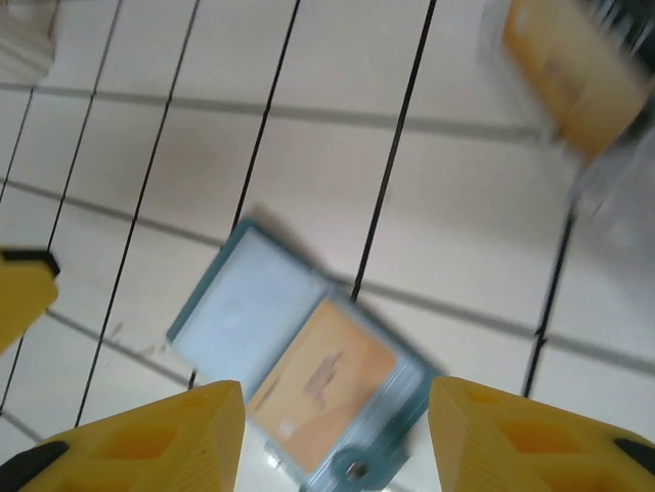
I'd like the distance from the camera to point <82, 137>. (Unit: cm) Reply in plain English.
36.9 centimeters, roughly.

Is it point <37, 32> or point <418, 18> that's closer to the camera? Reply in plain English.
Looks like point <418, 18>.

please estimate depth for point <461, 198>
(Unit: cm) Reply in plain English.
About 22.3 centimeters from the camera.

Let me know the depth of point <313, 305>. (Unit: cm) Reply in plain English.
24.0 centimeters.

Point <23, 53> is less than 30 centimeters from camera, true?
No.

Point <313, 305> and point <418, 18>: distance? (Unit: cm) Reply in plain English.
Around 18.7 centimeters.

